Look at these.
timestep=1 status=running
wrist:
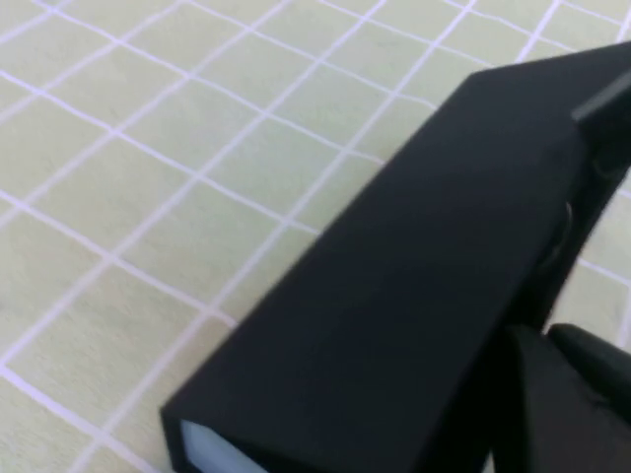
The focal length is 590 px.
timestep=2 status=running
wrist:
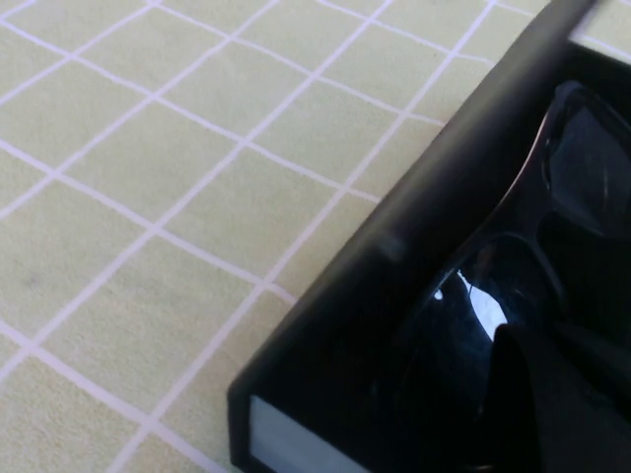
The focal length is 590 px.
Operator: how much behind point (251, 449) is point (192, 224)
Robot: It's 44 millimeters deeper.
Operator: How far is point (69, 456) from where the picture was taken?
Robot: Its depth is about 138 millimeters.
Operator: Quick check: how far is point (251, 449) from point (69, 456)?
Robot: Estimated: 42 millimeters.
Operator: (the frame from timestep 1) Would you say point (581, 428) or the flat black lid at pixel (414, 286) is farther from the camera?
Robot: The flat black lid at pixel (414, 286), it's more distant.
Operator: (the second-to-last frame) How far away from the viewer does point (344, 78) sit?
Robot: About 276 millimeters from the camera.
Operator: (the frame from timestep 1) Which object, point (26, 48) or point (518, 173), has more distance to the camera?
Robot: Point (26, 48) is further.
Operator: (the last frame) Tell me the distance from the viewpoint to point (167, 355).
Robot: Approximately 155 millimeters.
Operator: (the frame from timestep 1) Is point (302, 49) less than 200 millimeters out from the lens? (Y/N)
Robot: N
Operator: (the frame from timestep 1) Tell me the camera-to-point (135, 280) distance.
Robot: Somewhere near 195 millimeters.
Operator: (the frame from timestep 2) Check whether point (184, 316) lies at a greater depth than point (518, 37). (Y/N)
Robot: N
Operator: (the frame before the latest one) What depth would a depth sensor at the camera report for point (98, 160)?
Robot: Roughly 227 millimeters.
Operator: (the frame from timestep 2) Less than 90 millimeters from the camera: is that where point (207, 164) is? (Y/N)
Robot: N
